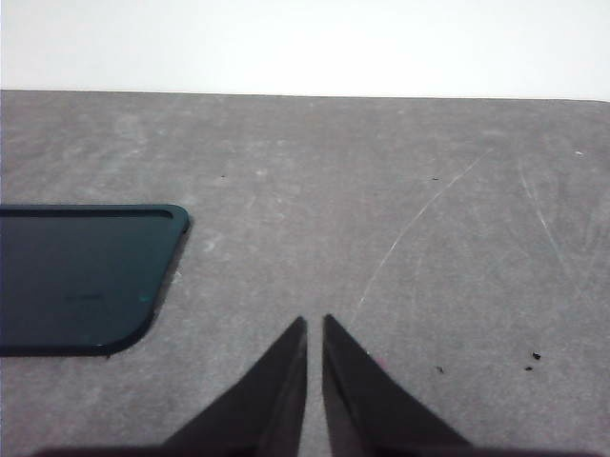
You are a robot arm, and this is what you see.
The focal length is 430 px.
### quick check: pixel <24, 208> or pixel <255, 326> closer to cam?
pixel <255, 326>

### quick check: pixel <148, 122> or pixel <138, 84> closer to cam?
pixel <148, 122>

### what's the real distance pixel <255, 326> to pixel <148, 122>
about 16 inches

